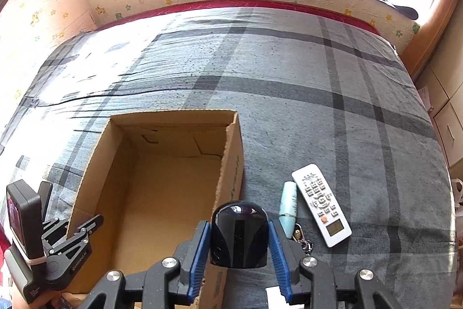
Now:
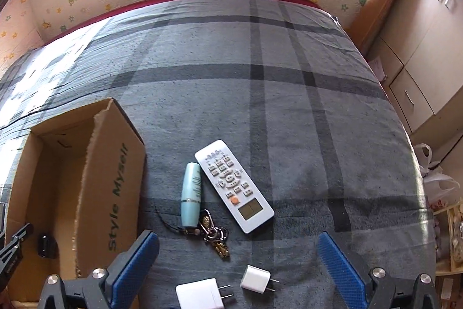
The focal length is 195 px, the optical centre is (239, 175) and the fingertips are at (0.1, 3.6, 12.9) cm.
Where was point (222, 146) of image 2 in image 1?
[316, 170]
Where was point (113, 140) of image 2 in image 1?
[235, 153]
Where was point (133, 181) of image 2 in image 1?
[237, 191]
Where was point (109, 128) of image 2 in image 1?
[234, 141]
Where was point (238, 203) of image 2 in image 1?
[326, 222]
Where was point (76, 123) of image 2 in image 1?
[175, 124]
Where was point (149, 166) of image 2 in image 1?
[247, 177]
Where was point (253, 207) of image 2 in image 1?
[337, 226]
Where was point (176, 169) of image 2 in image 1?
[273, 184]
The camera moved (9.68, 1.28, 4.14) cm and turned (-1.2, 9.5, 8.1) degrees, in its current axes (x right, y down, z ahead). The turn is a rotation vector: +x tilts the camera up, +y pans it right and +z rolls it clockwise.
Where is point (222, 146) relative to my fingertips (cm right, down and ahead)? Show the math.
Same point in image 1: (316, 170)
Lens distortion: too large to triangulate
Depth: about 27.9 cm
Right of the camera: about -2.5 cm
Down from the camera: about -4.3 cm
From the fingertips = (right, down, depth) - fingertips = (-2.5, -4.3, 27.9) - (0.1, 3.6, 12.9) = (-2.6, -7.9, 15.0) cm
Between the fingers? no
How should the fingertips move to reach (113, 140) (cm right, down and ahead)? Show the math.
Same point in image 1: (235, 153)
Lens distortion: too large to triangulate
Depth: about 18.7 cm
Right of the camera: about -14.6 cm
Down from the camera: about -4.0 cm
From the fingertips = (right, down, depth) - fingertips = (-14.6, -4.0, 18.7) - (0.1, 3.6, 12.9) = (-14.7, -7.6, 5.8) cm
Between the fingers? no
